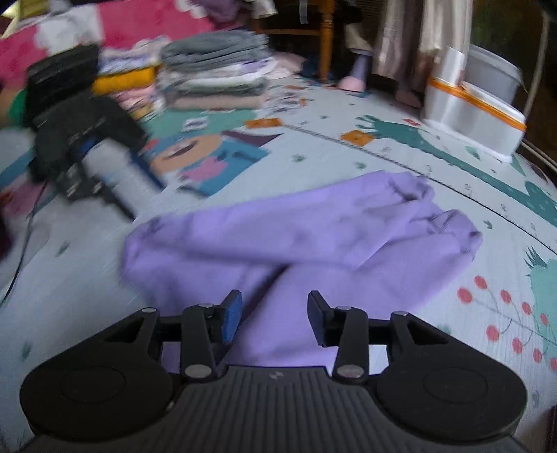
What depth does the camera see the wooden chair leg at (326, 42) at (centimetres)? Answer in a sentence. The range from the camera to the wooden chair leg at (326, 42) is 78.3 centimetres.
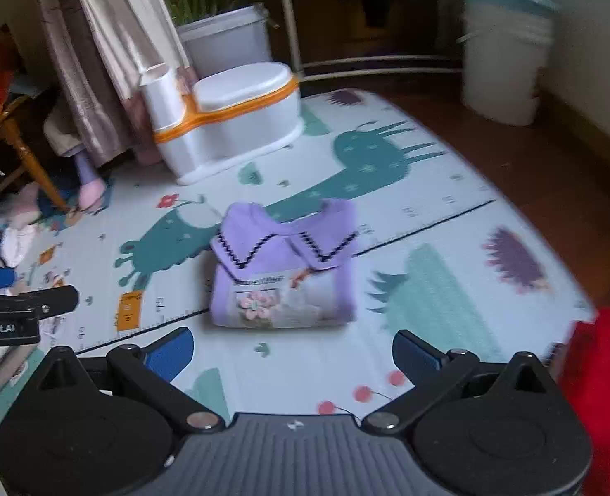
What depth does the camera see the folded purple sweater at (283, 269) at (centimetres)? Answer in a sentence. The range from the camera to the folded purple sweater at (283, 269) is 42.7 centimetres.
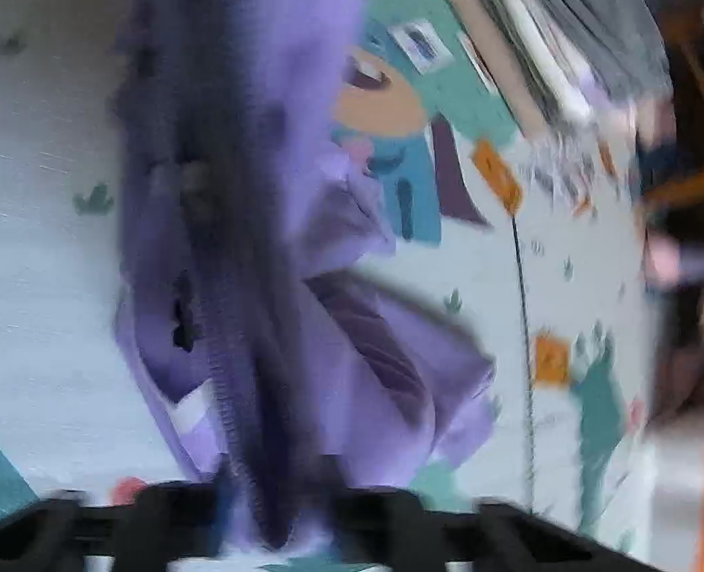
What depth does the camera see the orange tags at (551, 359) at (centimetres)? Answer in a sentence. The range from the camera to the orange tags at (551, 359) is 54.6 centimetres.
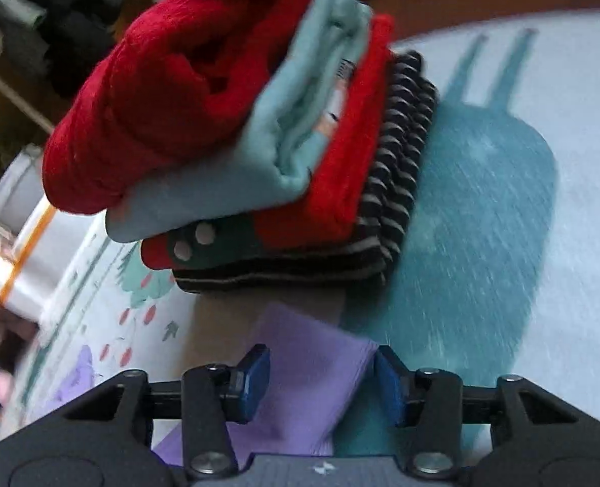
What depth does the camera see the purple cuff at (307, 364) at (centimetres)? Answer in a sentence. The range from the camera to the purple cuff at (307, 364) is 14.3 centimetres.
